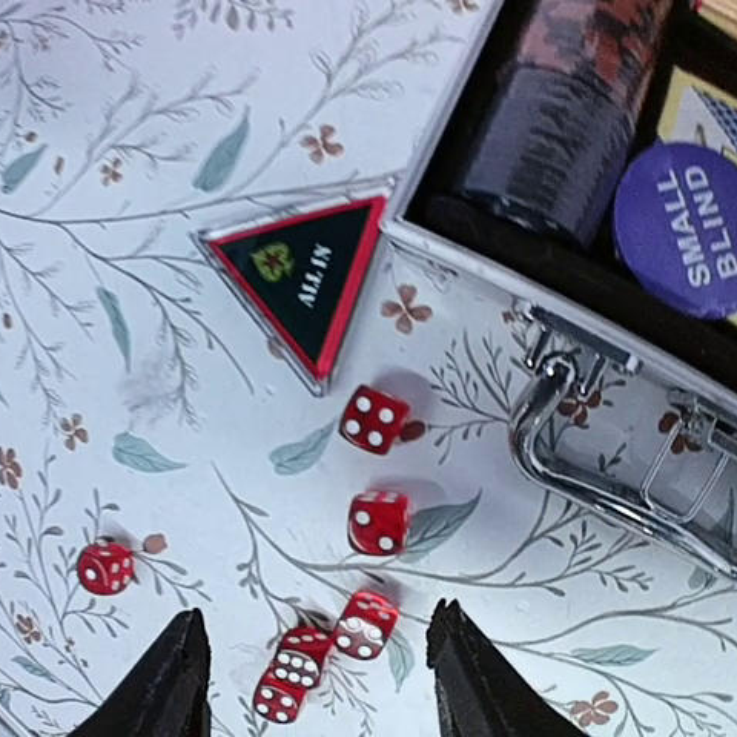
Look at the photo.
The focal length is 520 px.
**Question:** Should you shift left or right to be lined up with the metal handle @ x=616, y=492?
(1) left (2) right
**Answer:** (2)

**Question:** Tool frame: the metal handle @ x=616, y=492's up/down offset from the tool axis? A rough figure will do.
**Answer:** up 3 mm

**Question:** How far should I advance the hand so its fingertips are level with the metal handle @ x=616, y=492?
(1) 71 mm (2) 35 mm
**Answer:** (2)

